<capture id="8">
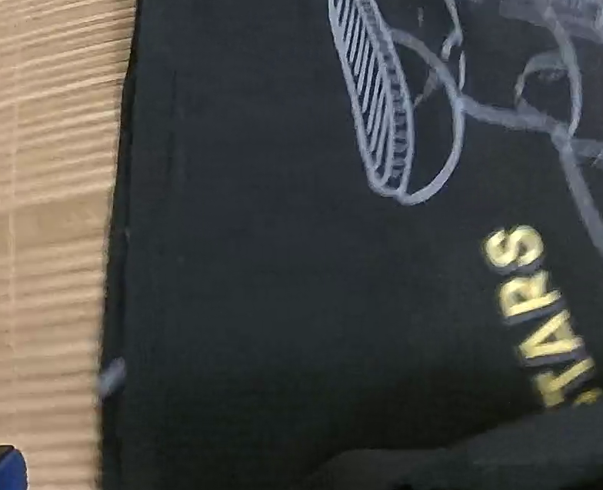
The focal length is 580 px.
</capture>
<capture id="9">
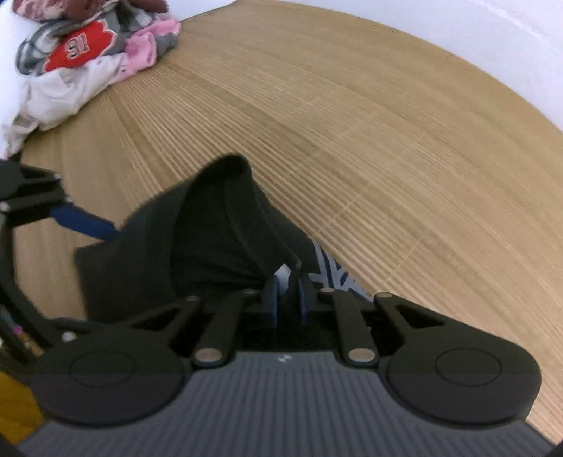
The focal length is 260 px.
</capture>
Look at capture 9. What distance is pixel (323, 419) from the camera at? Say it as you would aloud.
four centimetres
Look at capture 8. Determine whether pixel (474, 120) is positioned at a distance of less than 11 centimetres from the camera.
no
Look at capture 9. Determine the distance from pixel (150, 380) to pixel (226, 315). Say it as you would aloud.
three centimetres
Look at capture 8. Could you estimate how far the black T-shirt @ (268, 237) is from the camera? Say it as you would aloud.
nineteen centimetres
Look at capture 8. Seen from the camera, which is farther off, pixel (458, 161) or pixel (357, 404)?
pixel (458, 161)
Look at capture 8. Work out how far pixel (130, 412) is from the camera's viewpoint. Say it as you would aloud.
seventeen centimetres
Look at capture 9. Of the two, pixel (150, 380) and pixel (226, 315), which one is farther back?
pixel (226, 315)
